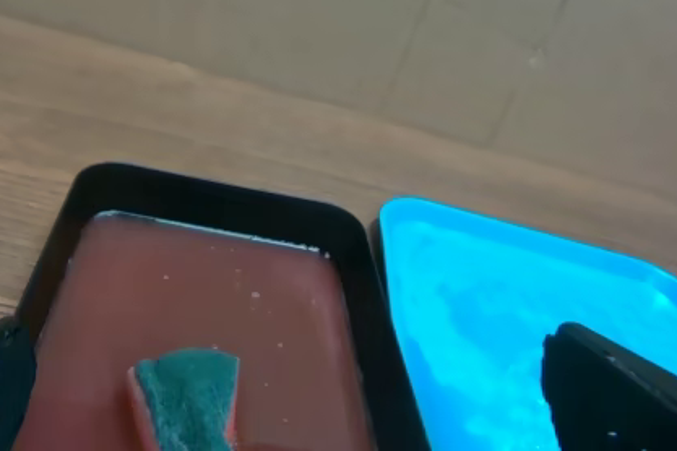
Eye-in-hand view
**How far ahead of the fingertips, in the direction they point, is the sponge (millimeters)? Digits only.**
98

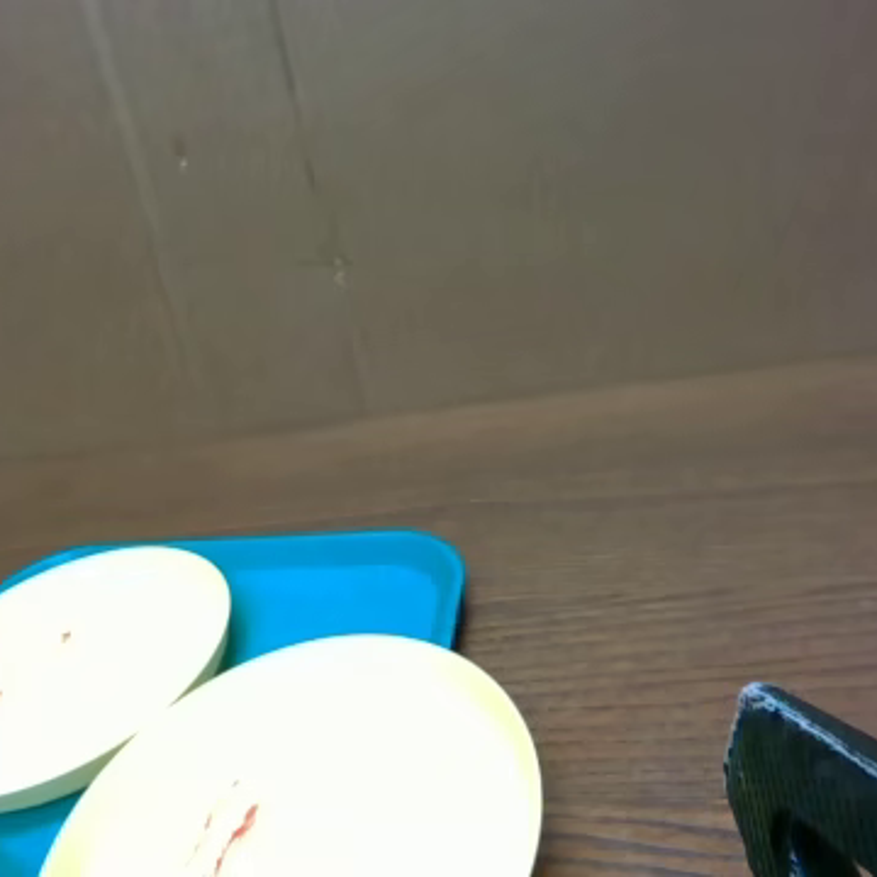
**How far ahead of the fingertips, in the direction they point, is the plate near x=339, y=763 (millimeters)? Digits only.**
167

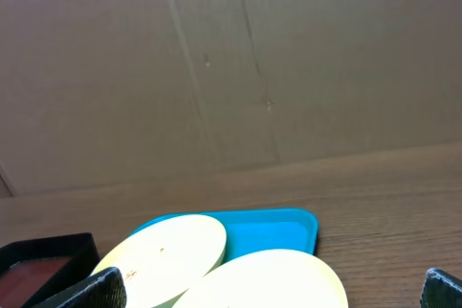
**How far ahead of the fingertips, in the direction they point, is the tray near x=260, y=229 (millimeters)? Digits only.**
303

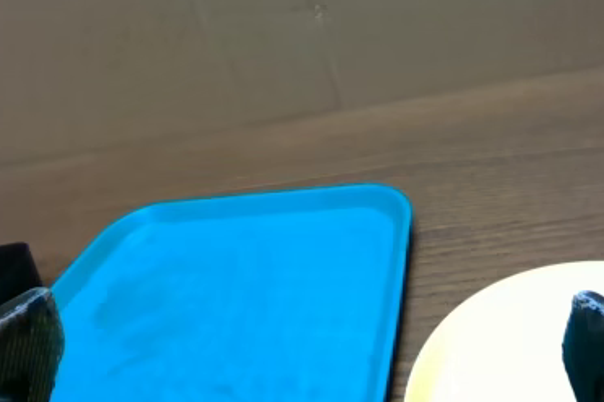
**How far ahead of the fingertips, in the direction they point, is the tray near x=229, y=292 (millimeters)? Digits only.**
239

